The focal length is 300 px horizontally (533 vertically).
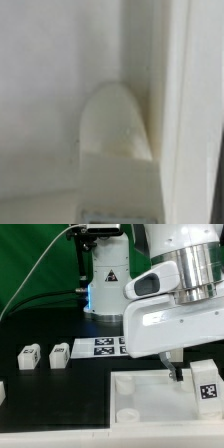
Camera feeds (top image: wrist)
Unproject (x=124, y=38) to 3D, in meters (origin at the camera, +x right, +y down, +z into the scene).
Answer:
(0.006, -0.021, 0.154)

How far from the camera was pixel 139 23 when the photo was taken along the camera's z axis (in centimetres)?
15.2

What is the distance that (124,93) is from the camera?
0.508 feet

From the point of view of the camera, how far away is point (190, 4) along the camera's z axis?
0.411 feet

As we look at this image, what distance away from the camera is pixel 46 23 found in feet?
0.482

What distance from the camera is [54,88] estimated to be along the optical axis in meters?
0.157

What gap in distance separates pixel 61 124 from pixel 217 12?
0.281 feet

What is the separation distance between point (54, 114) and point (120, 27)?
0.045 metres

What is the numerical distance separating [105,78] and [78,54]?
1.6cm

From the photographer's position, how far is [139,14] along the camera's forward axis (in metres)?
0.150

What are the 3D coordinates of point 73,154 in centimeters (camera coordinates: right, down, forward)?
(-2.2, 1.4, 17.2)

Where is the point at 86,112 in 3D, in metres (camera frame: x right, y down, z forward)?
(-0.013, 0.000, 0.157)

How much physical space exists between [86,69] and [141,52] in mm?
29

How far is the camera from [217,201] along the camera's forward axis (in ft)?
0.729

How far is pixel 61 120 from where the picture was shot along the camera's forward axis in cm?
16.4

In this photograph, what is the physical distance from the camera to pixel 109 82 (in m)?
0.159

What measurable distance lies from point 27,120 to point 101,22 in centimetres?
5.0

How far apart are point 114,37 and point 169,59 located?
0.032 metres
